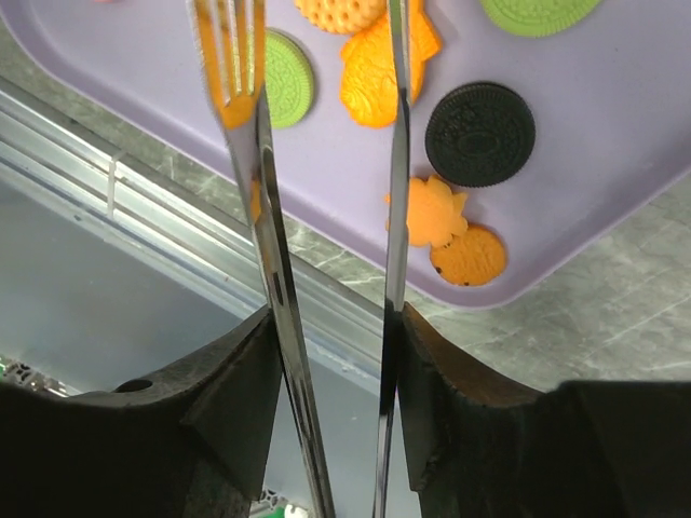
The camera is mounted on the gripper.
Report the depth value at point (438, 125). Roughly 18.4 cm
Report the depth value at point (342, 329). Roughly 32.4 cm
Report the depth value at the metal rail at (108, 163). Roughly 27.9 cm
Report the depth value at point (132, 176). Roughly 28.1 cm
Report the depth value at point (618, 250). Roughly 21.3 cm
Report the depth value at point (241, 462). Roughly 9.3 cm
